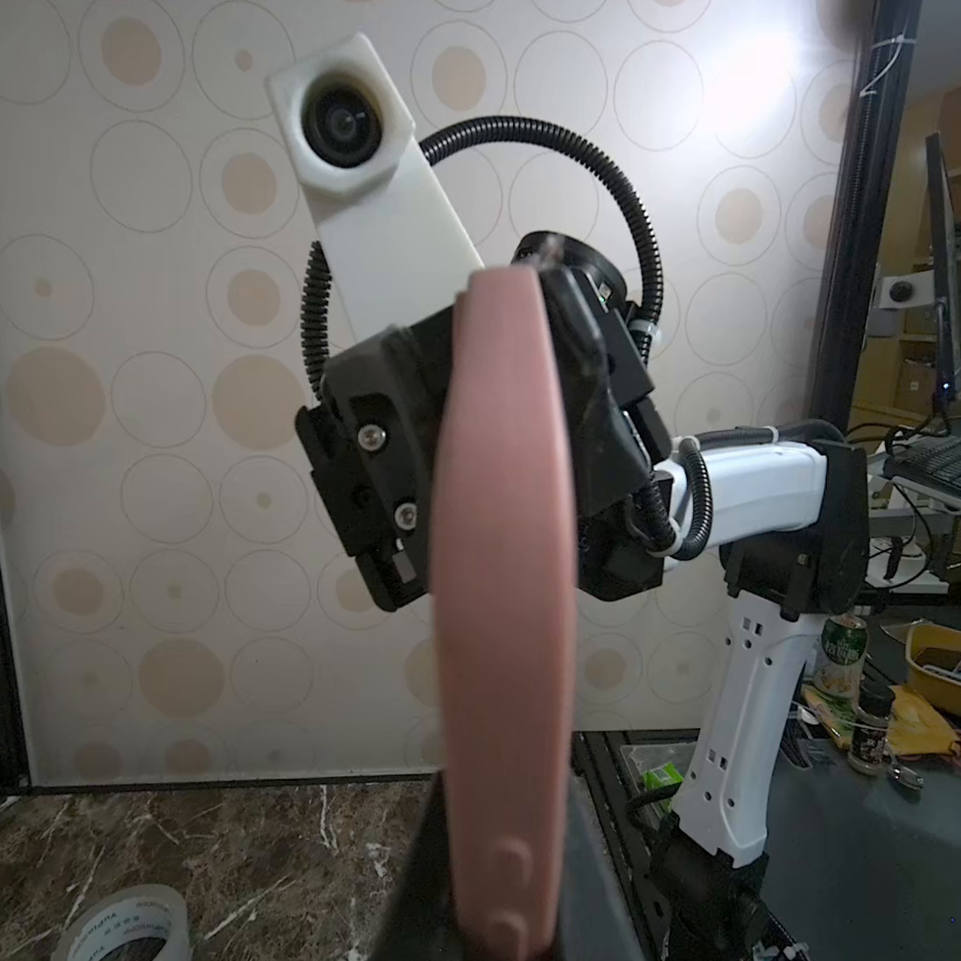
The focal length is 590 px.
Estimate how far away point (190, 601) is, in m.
0.733
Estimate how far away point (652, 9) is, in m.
0.641
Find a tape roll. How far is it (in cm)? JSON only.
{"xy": [145, 911], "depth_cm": 52.7}
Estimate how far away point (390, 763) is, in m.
0.807
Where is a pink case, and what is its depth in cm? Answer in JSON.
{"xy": [501, 536], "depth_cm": 5.2}
